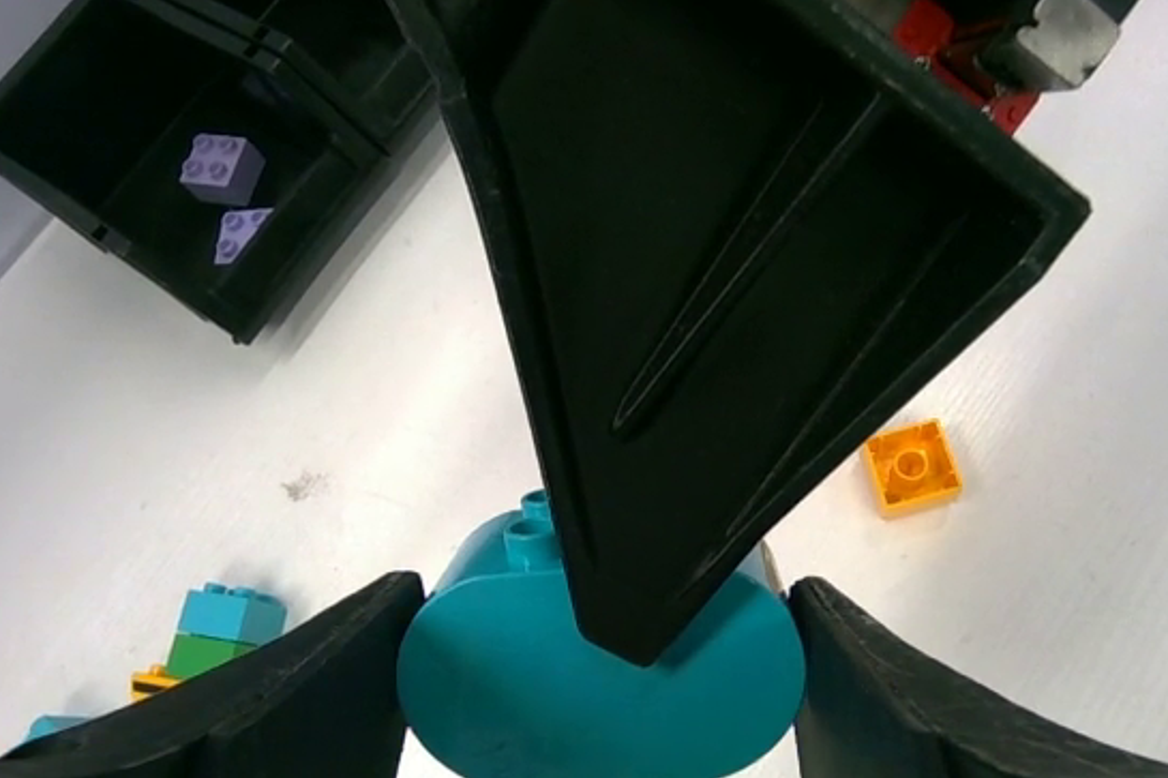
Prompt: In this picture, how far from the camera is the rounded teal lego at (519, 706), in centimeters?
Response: 12.6 centimeters

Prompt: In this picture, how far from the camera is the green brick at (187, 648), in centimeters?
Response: 36.3 centimeters

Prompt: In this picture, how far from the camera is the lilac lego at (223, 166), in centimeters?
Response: 44.9 centimeters

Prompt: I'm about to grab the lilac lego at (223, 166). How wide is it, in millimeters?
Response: 37 millimeters

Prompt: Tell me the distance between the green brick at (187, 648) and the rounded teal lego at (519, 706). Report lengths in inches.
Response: 11.7 inches

